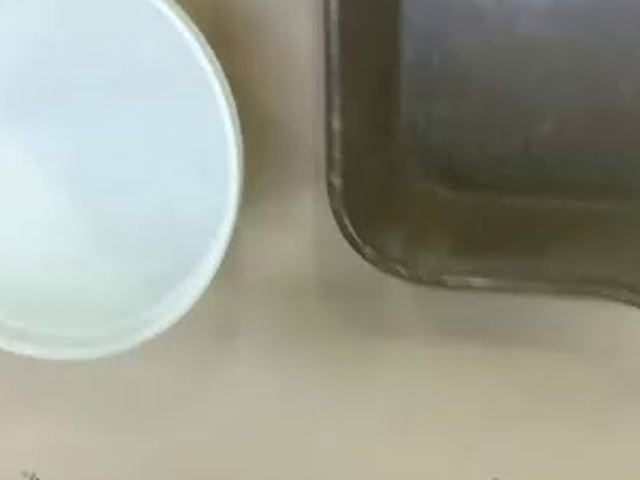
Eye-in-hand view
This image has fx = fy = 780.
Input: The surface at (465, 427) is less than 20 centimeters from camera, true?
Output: Nope.
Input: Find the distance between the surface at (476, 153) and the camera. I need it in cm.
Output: 22.5 centimeters.
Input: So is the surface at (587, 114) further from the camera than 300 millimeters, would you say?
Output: Nope.
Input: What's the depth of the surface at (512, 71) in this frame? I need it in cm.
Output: 21.5 centimeters.
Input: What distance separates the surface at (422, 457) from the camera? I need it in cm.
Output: 26.6 centimeters.
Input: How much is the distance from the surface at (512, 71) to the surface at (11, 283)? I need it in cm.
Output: 16.6 centimeters.
